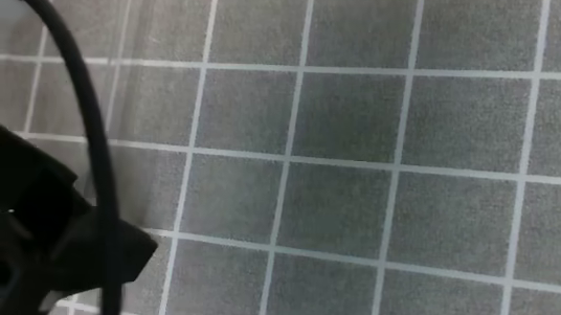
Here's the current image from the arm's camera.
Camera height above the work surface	0.241m
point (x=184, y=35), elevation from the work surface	0.000m
